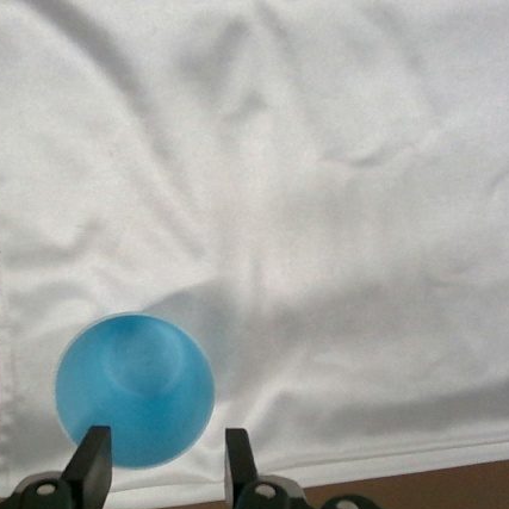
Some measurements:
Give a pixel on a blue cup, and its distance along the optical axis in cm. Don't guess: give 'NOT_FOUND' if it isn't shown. (135, 389), 24 centimetres
